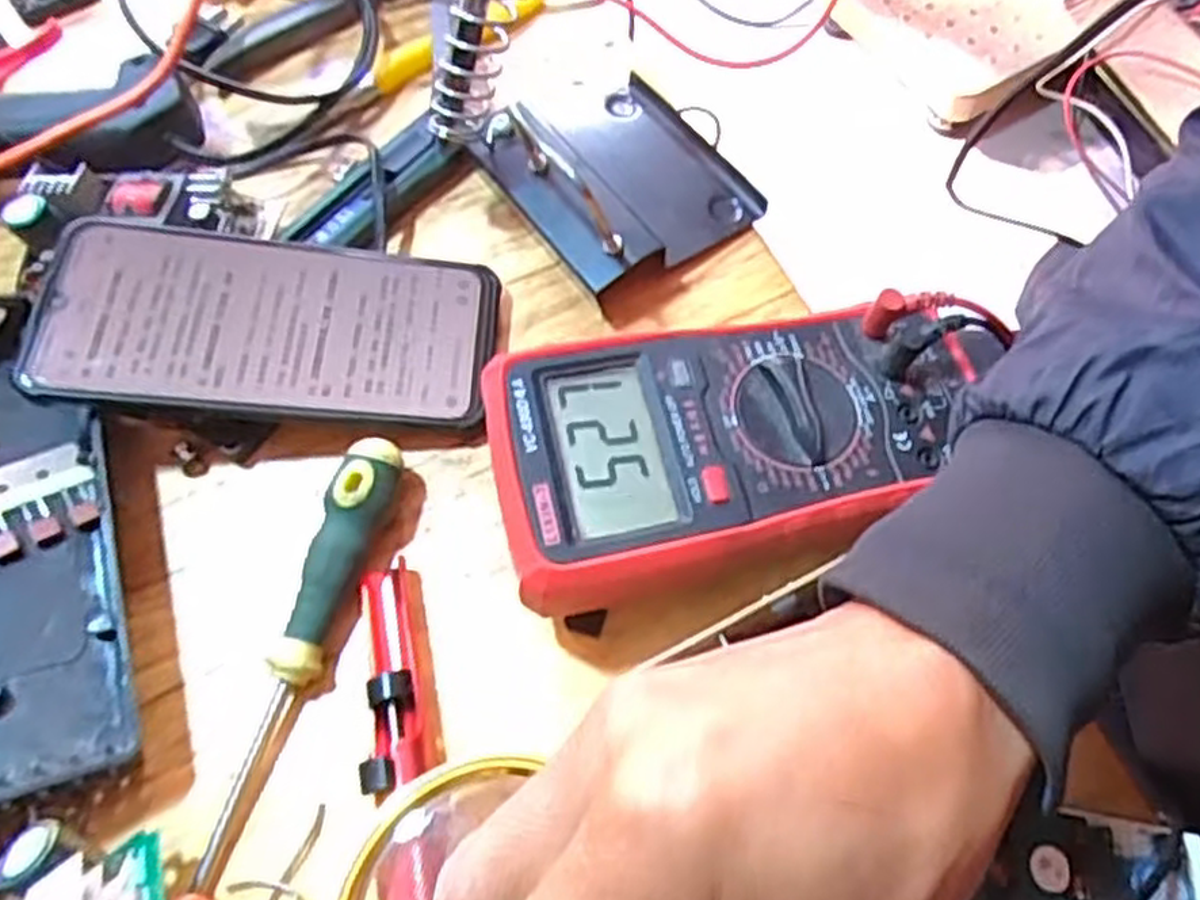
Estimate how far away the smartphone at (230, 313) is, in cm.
35.2
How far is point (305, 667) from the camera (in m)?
0.299
